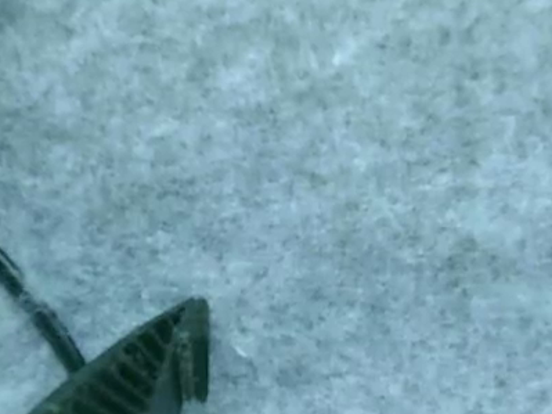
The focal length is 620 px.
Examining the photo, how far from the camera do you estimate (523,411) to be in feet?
0.419

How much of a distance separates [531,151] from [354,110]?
3.7 cm

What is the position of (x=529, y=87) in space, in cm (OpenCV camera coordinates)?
(5.0, -2.4, 12.5)

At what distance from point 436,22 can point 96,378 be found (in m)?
0.090

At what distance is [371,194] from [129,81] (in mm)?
52

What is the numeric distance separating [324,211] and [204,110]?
0.100ft

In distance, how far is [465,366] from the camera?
0.415 ft

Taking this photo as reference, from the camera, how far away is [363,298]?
0.124 m

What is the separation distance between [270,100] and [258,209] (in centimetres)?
2.1

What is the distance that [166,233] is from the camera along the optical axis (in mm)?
120

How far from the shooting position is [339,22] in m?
0.120

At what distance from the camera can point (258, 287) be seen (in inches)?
4.80

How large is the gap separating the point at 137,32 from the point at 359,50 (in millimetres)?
42

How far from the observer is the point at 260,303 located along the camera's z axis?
0.401 ft

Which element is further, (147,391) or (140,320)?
(140,320)

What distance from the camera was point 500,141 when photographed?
0.410ft

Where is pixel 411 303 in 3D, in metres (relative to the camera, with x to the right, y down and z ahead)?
(0.027, 0.019, 0.125)

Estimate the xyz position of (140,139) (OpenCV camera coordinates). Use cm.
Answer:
(-2.6, -1.3, 11.8)

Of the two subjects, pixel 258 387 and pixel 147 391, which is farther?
pixel 258 387

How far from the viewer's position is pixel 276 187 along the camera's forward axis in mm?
121
